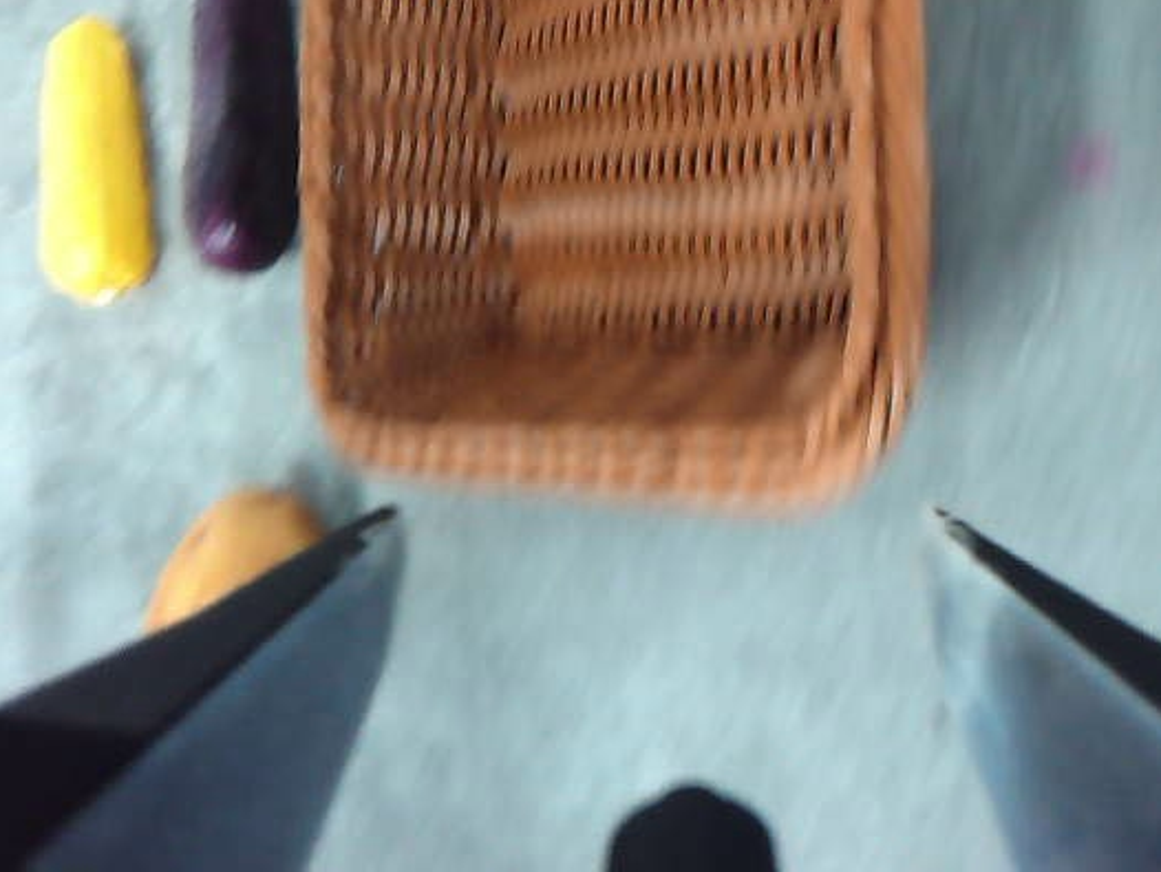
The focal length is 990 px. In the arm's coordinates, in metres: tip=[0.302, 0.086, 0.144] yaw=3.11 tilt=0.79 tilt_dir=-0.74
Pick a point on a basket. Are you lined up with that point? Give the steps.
Basket: at (614, 177)
Going straight down, the gripper lands at: (1017, 500)
Offset right in the picture ≈ -0.110 m
Offset up in the picture ≈ 0.093 m
Picture right, in the arm's axes = (cos(yaw), sin(yaw)) = (cos(3.11), sin(3.11)) = (-1.000, 0.032)
Picture up, in the arm's axes = (-sin(yaw), cos(yaw)) = (-0.032, -1.000)
Move = offset right · picture right + offset up · picture up = -0.110 · (-1.000, 0.032) + 0.093 · (-0.032, -1.000) = (0.107, -0.097) m
New position = tip + move = (0.302, 0.086) + (0.107, -0.097) = (0.409, -0.011) m
Length of the move = √(0.107² + (-0.097)²) = 0.144 m
Lined up (within 0.02 m)? 0.144 ≥ 0.02, so no
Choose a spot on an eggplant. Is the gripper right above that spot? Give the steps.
Eggplant: at (243, 155)
Going straight down, the gripper lands at: (1017, 500)
Offset right in the picture ≈ -0.277 m
Offset up in the picture ≈ 0.121 m
Picture right, in the arm's axes = (cos(yaw), sin(yaw)) = (cos(3.11), sin(3.11)) = (-1.000, 0.032)
Picture up, in the arm's axes = (-sin(yaw), cos(yaw)) = (-0.032, -1.000)
Move = offset right · picture right + offset up · picture up = -0.277 · (-1.000, 0.032) + 0.121 · (-0.032, -1.000) = (0.273, -0.130) m
New position = tip + move = (0.302, 0.086) + (0.273, -0.130) = (0.575, -0.044) m
Length of the move = √(0.273² + (-0.130)²) = 0.302 m
Lined up (within 0.02 m)? 0.302 ≥ 0.02, so no
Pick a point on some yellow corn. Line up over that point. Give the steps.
Yellow corn: at (96, 208)
Going straight down, the gripper lands at: (1017, 500)
Offset right in the picture ≈ -0.394 m
Offset up in the picture ≈ 0.117 m
Picture right, in the arm's axes = (cos(yaw), sin(yaw)) = (cos(3.11), sin(3.11)) = (-1.000, 0.032)
Picture up, in the arm's axes = (-sin(yaw), cos(yaw)) = (-0.032, -1.000)
Move = offset right · picture right + offset up · picture up = -0.394 · (-1.000, 0.032) + 0.117 · (-0.032, -1.000) = (0.390, -0.130) m
New position = tip + move = (0.302, 0.086) + (0.390, -0.130) = (0.692, -0.044) m
Length of the move = √(0.390² + (-0.130)²) = 0.411 m
Lined up already (within 0.02 m)? 0.411 ≥ 0.02, so no
